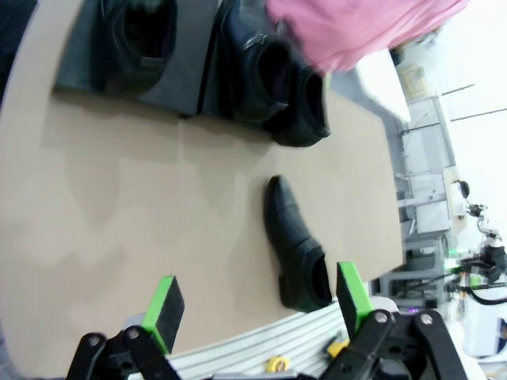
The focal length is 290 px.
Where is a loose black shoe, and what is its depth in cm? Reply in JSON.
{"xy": [297, 253], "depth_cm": 50.2}
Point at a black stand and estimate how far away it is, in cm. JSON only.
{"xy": [80, 66], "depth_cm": 29.0}
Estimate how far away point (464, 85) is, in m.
3.120
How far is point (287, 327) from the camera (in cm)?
74.0
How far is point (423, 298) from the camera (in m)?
2.468
